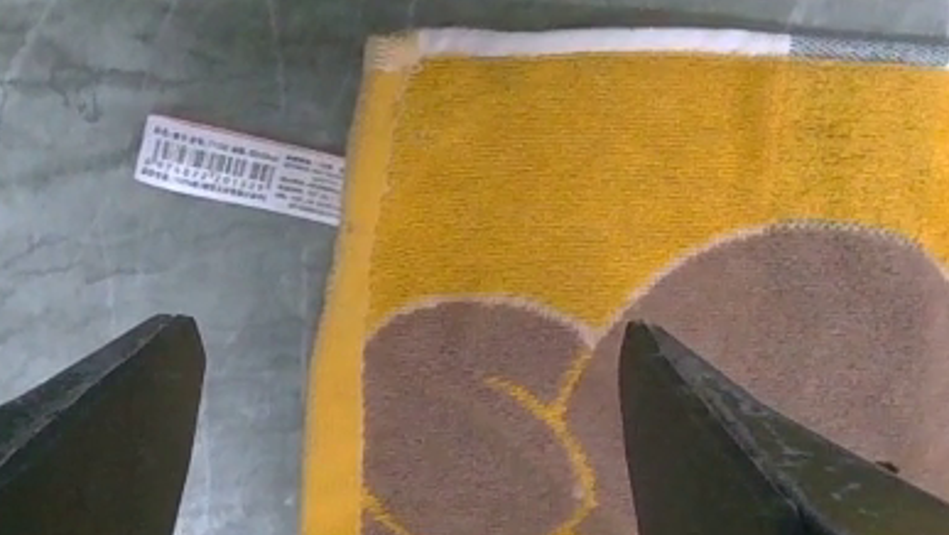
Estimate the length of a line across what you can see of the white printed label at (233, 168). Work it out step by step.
Actual size ≈ 4.5 cm
Endpoints: (143, 148), (342, 193)
Size in the image = sqrt((342 - 143)^2 + (193 - 148)^2) = 204 px
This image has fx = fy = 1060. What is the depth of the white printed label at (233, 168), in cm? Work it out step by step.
Depth = focal length * actual size / size in the image = 1060 * 4.5 / 204 = 23.4 cm
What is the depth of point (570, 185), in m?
0.254
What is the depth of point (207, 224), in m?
0.237
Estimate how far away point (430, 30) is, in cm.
24.2
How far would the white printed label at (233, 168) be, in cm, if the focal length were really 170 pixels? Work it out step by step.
Depth = focal length * actual size / size in the image = 170 * 4.5 / 204 = 3.8 cm
